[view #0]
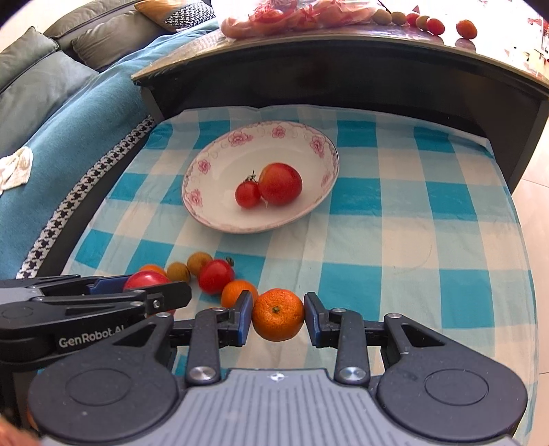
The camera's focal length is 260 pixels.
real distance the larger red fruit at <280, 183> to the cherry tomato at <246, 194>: 4.1 centimeters
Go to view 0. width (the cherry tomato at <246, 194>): 2.8 centimeters
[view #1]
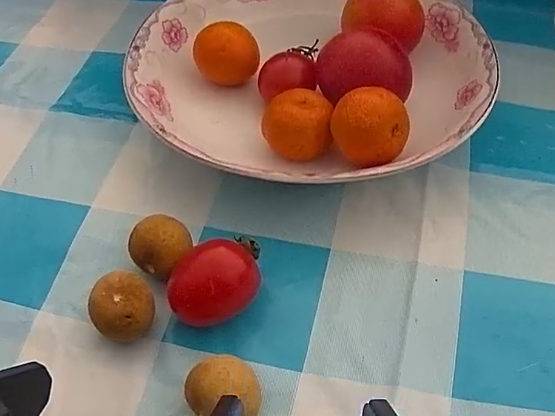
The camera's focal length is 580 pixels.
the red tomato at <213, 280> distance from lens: 20.8 centimeters
